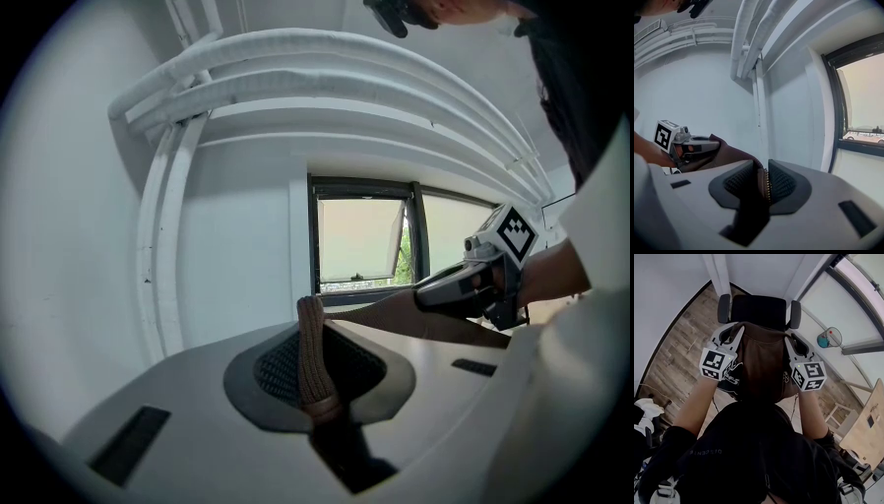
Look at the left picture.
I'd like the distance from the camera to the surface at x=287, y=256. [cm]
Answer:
~73.6 cm
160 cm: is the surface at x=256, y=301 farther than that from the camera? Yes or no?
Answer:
no
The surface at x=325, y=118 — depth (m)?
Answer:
~0.751 m
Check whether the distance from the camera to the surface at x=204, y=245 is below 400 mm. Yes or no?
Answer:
no
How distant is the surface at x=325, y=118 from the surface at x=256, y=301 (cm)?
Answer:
~115.9 cm
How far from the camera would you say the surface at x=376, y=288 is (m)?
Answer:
~1.093 m
